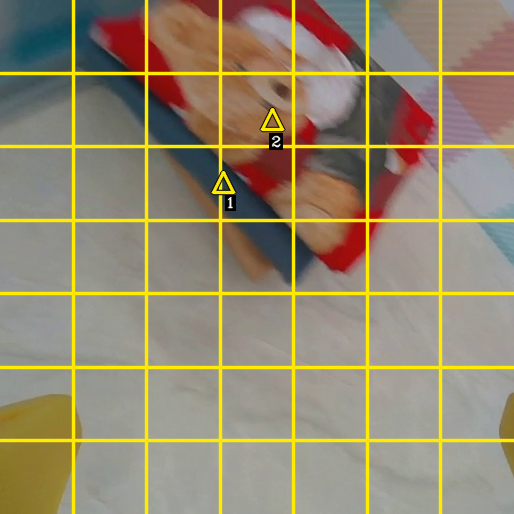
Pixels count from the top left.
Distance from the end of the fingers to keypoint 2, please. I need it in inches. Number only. 9.4
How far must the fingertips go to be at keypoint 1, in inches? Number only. 8.8
